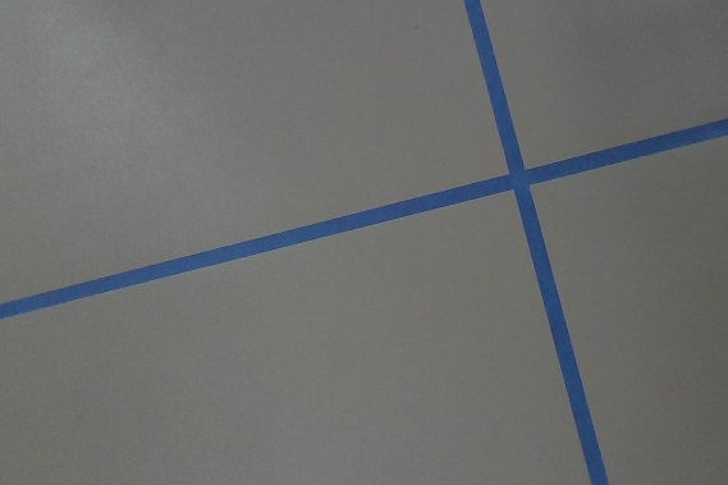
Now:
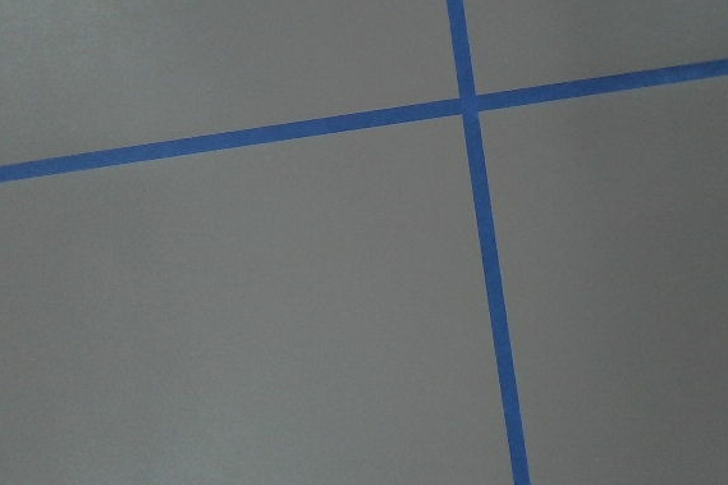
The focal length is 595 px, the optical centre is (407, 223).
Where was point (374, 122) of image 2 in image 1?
[430, 205]
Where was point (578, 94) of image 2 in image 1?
[626, 157]
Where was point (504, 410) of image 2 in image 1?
[591, 481]
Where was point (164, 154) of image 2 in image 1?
[238, 255]
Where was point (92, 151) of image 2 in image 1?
[173, 259]
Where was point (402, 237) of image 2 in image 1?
[468, 313]
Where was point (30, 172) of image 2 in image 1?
[118, 283]
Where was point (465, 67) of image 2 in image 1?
[511, 144]
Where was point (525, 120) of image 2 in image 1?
[576, 188]
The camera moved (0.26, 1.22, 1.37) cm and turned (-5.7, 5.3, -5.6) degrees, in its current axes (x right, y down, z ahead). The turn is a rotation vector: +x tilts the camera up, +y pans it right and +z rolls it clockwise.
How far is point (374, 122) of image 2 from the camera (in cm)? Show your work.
Same point in image 1: (430, 205)
Lens distortion: small
With the camera's turn undone = (430, 205) rotated by (5.7, -5.3, 5.6) degrees = (380, 145)
Parallax in y = 145 - 122 = 23 px
Pixels from centre = 145 - 223 = -78 px
Depth = (focal length * move down - pixels from centre * move ahead) / parallax = (595 * 1.22 - (-78) * 1.37) / 23 = (725.9 - (-106.86)) / 23 = 832.76 / 23 = 36.2 cm
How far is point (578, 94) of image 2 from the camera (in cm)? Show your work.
Same point in image 1: (626, 157)
Lens distortion: small
With the camera's turn undone = (626, 157) rotated by (5.7, -5.3, 5.6) degrees = (576, 118)
Parallax in y = 118 - 94 = 24 px
Pixels from centre = 118 - 223 = -105 px
Depth = (focal length * move down - pixels from centre * move ahead) / parallax = (595 * 1.22 - (-105) * 1.37) / 24 = (725.9 - (-143.85)) / 24 = 869.75 / 24 = 36.2 cm
